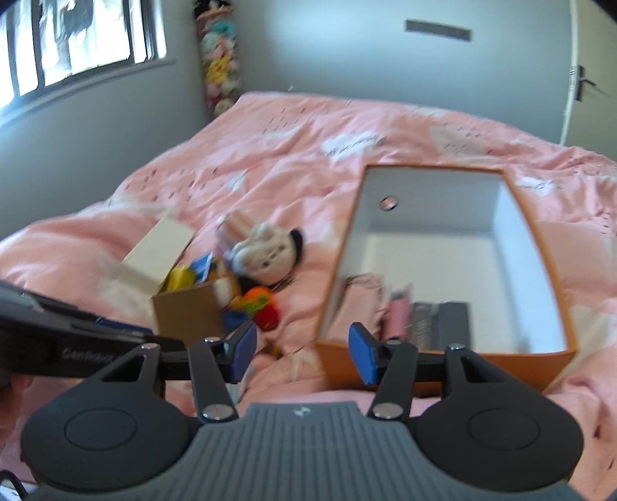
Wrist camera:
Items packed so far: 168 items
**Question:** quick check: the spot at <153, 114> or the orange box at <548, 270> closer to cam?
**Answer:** the orange box at <548, 270>

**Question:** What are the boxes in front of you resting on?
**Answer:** A bed with pink bedding

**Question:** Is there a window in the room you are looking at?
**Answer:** Yes, there is a window at the upper left.

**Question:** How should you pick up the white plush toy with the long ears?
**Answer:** Close the gripper gently around its soft body and lift it slowly.

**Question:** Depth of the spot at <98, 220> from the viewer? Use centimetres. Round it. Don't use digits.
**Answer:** thirty-two centimetres

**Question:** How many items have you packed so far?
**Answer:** 168 items

